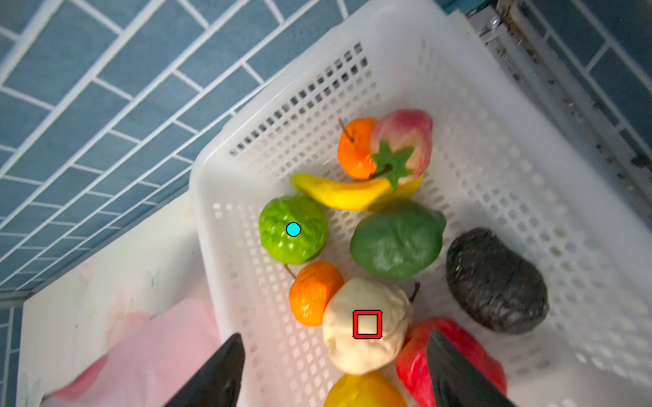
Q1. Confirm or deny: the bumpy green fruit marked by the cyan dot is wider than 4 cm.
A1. yes

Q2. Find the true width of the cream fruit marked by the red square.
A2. 6.9 cm

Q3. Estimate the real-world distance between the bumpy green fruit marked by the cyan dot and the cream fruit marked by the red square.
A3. 10.3 cm

